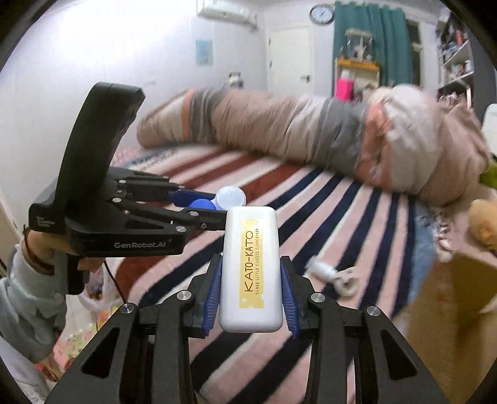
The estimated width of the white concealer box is 0.034 m.
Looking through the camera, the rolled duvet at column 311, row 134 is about 0.534 m away.
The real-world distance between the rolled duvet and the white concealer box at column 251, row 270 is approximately 0.544 m.
